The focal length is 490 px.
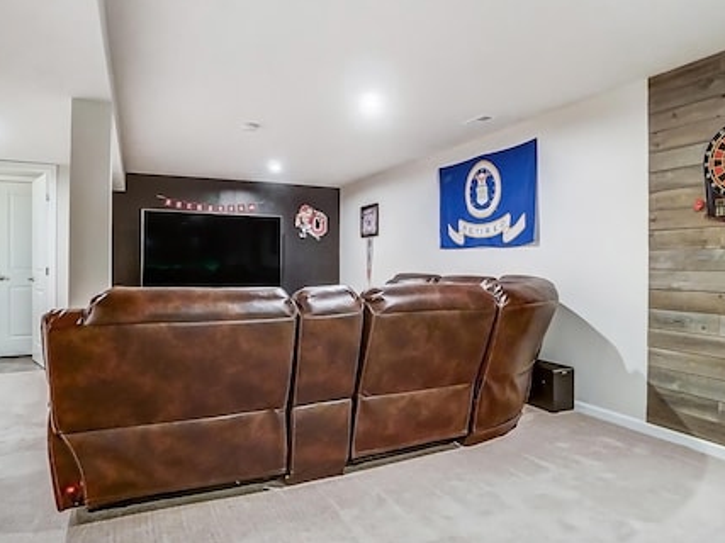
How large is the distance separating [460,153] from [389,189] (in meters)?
1.49

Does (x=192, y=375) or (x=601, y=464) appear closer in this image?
(x=192, y=375)

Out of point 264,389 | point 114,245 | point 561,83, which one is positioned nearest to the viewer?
point 264,389

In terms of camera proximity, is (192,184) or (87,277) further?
(192,184)

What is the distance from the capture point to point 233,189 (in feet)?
23.2

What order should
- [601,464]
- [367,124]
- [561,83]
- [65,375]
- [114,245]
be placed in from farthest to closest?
[114,245] > [367,124] > [561,83] > [601,464] > [65,375]

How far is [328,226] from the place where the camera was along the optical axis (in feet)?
25.1

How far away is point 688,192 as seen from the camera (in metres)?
2.94

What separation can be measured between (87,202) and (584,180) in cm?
340

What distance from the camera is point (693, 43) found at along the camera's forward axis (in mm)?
2676

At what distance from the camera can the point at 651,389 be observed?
3.14m

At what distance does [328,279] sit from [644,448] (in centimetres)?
539

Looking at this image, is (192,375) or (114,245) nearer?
(192,375)

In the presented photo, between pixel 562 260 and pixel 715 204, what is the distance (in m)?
1.19

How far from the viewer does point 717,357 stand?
9.16ft

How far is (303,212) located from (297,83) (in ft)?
13.7

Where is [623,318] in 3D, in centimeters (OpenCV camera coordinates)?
(180, 32, 335)

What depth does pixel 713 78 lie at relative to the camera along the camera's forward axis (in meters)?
2.81

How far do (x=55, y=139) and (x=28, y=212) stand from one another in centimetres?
232

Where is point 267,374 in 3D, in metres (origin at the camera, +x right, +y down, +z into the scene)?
(-0.42, 0.45, 2.17)

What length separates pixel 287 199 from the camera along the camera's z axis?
739cm

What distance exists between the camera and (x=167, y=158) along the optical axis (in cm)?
573

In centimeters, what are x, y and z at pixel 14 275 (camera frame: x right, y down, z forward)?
(-406, 5, 581)
